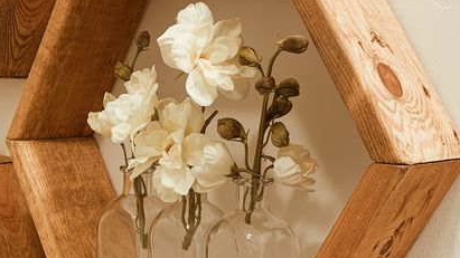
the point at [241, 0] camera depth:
0.85 m.
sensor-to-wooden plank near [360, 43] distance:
0.74 m.
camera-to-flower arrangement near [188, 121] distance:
0.81 m.
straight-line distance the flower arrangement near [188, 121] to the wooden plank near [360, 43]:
0.12 m.
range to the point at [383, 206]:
0.72 m.
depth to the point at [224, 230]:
0.81 m.
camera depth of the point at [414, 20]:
0.77 m.
